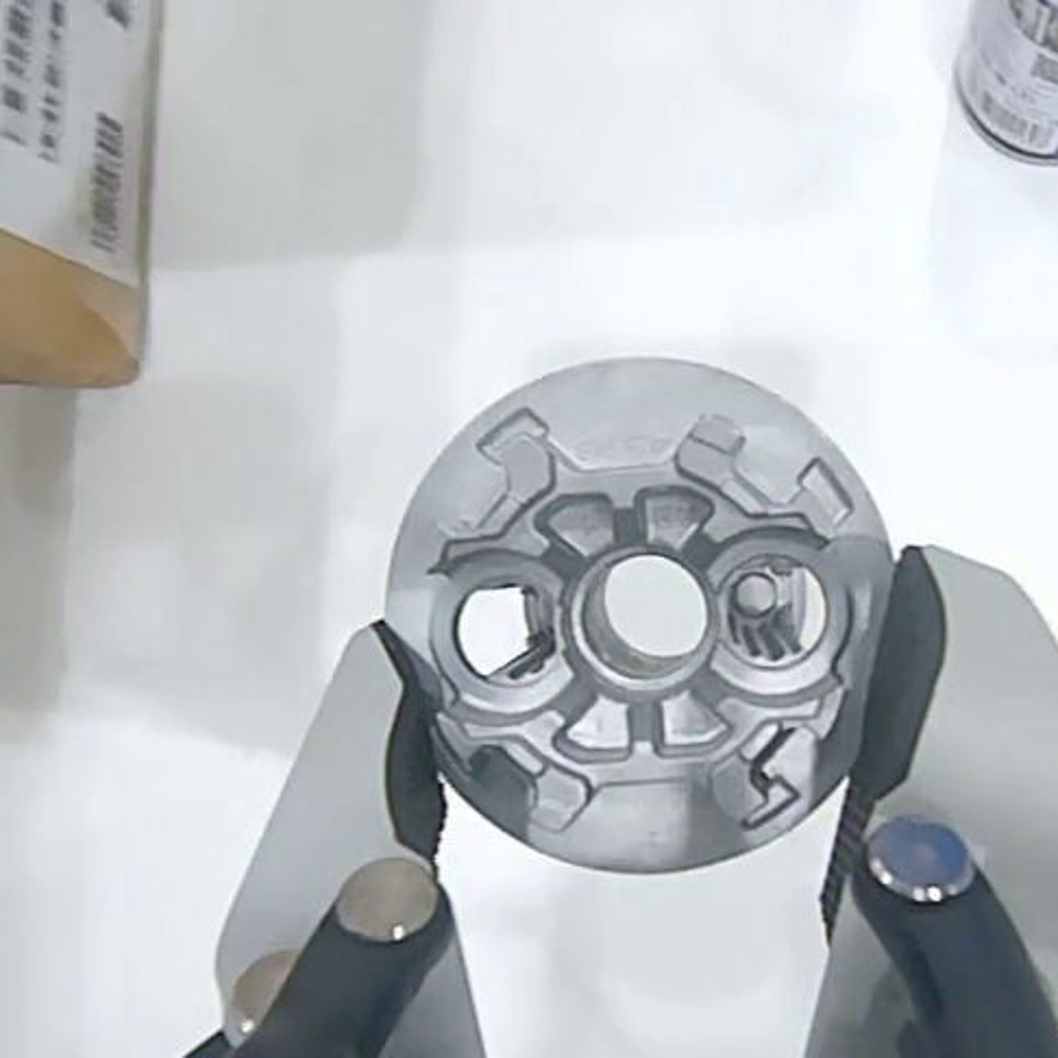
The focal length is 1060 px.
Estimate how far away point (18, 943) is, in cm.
29.2
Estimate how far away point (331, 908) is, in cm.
8.7
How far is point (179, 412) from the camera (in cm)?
27.9
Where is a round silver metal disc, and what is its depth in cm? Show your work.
Position in the image: (643, 575)
Opposite edges: (583, 862), (680, 362)
Apparent size = √((680 − 583)² + (862 − 362)²) = 509 px
True size ≈ 5.5 cm
Distance from the camera = focal length × true size ÷ apparent size = 1060 × 5.5 ÷ 509 = 11.5 cm
